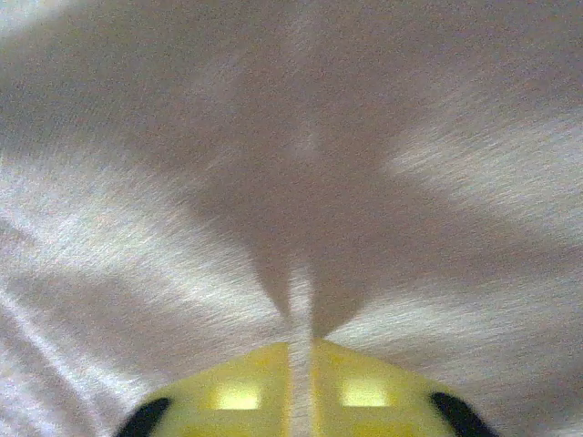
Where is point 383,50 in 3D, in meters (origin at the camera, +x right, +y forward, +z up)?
(0.019, 0.077, 0.037)

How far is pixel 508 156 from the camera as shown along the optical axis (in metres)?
0.077

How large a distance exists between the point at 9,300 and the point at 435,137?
0.142 metres

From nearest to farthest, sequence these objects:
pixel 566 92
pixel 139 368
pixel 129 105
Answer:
pixel 566 92 < pixel 129 105 < pixel 139 368

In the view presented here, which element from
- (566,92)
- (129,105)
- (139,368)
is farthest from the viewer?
(139,368)

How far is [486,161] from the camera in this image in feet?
0.258

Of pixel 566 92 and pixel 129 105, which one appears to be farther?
pixel 129 105

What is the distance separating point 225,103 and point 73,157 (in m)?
0.049

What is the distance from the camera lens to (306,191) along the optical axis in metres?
0.089

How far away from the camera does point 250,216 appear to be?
9.3 centimetres

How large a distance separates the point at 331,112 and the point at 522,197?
4.7cm

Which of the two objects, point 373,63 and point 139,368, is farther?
point 139,368

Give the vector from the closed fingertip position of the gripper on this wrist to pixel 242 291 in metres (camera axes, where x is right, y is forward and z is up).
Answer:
(-0.016, 0.007, 0.016)

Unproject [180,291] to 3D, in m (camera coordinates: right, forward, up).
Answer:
(-0.033, 0.104, -0.021)

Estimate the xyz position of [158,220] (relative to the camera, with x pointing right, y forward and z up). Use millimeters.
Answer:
(-38, 99, 0)

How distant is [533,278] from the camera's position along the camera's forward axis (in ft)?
0.272

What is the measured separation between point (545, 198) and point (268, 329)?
3.01 inches

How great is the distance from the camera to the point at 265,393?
6.6cm

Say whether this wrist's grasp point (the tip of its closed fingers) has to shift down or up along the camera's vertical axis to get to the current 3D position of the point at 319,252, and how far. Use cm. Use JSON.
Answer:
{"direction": "up", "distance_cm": 2.8}

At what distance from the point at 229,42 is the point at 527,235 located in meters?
0.083

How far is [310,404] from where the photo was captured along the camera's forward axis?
104 mm

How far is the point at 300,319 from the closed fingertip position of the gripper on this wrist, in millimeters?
10

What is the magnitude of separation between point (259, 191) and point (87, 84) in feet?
0.177

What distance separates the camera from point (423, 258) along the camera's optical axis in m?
0.087

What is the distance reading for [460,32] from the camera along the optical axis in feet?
0.240

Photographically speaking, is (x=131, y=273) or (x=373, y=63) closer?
(x=373, y=63)

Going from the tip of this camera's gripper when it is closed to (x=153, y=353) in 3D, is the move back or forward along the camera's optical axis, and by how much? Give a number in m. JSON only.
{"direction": "forward", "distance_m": 0.019}
